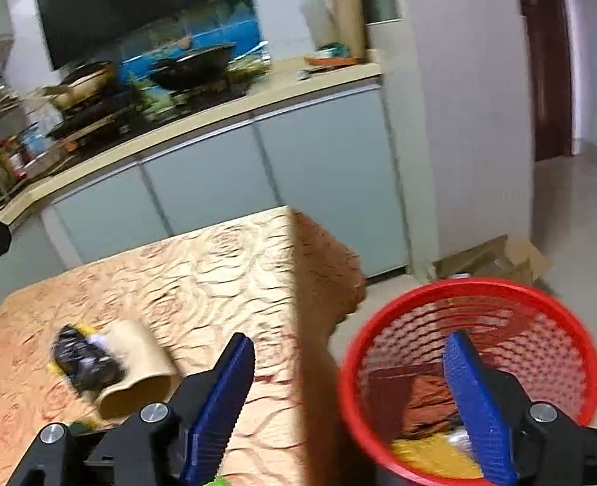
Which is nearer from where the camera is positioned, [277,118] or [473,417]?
[473,417]

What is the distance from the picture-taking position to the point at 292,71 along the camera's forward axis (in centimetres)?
127.1

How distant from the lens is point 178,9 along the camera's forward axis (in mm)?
1193

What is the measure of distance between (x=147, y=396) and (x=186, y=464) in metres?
0.273

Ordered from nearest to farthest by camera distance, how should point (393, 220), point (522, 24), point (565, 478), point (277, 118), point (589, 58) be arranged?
point (565, 478), point (522, 24), point (277, 118), point (393, 220), point (589, 58)

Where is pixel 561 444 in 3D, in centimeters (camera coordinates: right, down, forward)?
(5.2, 4.2, 5.4)

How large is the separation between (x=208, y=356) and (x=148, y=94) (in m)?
1.434

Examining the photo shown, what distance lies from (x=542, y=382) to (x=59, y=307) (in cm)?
65.5

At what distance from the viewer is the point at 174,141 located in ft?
3.348

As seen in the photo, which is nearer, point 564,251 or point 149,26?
point 564,251

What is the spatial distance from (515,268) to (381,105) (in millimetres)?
602

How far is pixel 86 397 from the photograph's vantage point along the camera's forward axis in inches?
12.44

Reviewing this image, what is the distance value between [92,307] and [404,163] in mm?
899

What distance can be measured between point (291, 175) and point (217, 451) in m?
1.060

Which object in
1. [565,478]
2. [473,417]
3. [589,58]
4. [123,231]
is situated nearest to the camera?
[565,478]

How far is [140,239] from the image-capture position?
114.5cm

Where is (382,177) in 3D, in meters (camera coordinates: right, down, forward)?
(0.262, -0.207, 1.145)

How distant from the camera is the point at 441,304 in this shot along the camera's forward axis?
33.6 cm

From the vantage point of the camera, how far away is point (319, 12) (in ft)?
4.183

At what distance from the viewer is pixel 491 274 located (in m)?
0.945

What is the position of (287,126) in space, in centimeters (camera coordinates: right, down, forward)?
(-3.7, -33.0, 103.6)

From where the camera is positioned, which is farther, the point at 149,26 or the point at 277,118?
the point at 149,26

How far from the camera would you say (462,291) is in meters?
0.328
